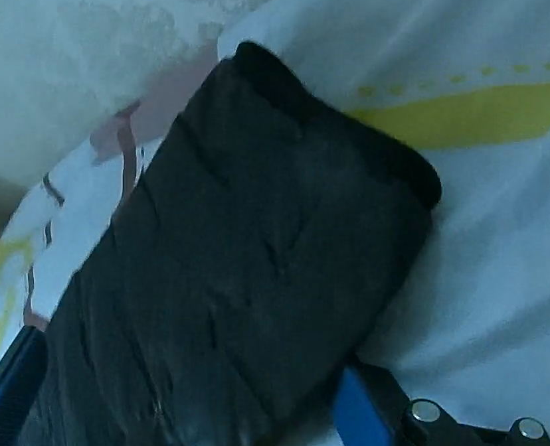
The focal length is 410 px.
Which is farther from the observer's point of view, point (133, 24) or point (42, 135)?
point (42, 135)

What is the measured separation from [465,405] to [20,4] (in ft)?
1.30

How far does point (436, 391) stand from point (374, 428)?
1.26 inches

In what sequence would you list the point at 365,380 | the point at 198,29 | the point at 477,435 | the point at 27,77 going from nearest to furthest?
1. the point at 477,435
2. the point at 365,380
3. the point at 198,29
4. the point at 27,77

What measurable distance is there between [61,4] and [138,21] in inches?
2.77

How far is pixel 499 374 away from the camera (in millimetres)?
91

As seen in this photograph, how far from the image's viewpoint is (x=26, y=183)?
1.865 ft

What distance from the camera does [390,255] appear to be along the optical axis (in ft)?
0.36

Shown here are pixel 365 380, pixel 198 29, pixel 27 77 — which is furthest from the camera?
pixel 27 77

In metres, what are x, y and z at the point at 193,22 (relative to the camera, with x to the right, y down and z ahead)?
(-0.056, -0.154, 0.281)

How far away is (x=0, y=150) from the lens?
1.600 feet

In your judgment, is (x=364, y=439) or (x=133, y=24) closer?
(x=364, y=439)

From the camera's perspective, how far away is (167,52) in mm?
309

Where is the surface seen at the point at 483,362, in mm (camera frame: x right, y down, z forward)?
(59, 37, 96)

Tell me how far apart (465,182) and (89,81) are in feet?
1.15

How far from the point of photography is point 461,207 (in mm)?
122

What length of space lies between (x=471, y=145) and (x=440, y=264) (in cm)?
4.3

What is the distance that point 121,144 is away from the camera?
0.29 m

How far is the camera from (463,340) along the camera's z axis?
10.1cm

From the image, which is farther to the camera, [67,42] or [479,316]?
[67,42]

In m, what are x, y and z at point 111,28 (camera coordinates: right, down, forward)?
(-0.128, -0.164, 0.292)

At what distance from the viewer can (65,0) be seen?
0.26 m

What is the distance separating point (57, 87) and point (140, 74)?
4.19 inches
